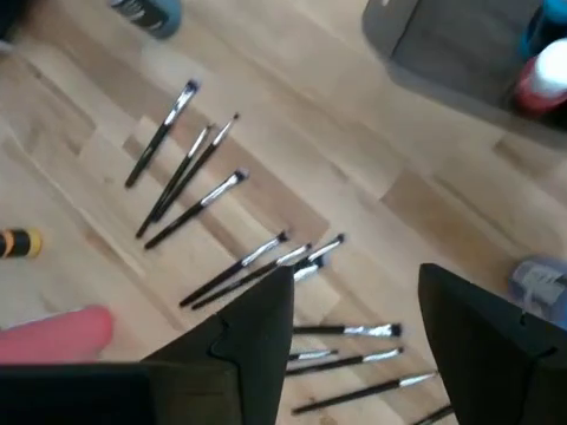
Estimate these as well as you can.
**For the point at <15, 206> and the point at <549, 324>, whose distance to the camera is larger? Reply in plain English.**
As for the point at <15, 206> and the point at <549, 324>, the farther away is the point at <15, 206>.

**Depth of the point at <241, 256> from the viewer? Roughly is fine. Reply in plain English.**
The camera is separated from the point at <241, 256> by 38 cm.

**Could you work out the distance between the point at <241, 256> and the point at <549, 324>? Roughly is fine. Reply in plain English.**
The distance separating the point at <241, 256> and the point at <549, 324> is roughly 33 cm.

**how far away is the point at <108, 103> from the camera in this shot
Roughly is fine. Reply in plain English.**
The depth of the point at <108, 103> is 44 cm.

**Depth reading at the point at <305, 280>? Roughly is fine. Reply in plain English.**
Measured from the camera, the point at <305, 280> is 35 cm away.

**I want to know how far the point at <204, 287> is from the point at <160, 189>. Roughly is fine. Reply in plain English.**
As the crow flies, the point at <204, 287> to the point at <160, 189> is 11 cm.

